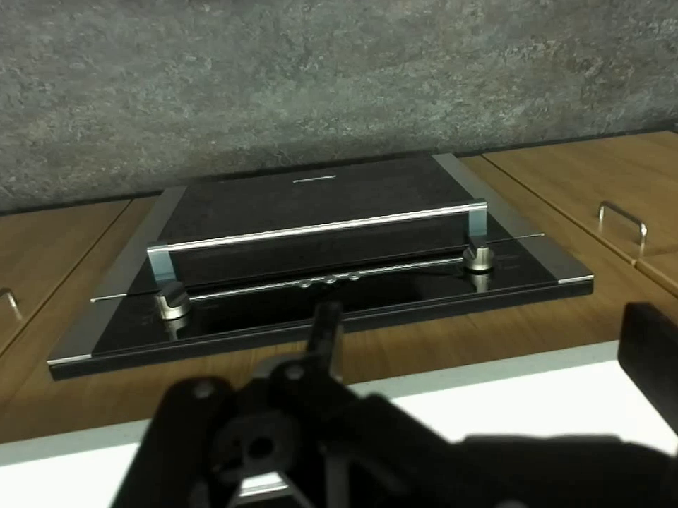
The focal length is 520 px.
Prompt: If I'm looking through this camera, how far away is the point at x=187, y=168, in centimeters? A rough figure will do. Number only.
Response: 123

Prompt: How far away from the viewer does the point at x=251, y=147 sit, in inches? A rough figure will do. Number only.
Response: 48

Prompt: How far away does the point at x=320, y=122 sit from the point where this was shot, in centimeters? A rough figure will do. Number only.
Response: 120

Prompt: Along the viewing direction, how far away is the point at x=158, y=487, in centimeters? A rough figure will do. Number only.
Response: 9

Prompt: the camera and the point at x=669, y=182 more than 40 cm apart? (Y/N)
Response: Y

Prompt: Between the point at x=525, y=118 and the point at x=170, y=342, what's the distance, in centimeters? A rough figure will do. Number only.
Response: 101

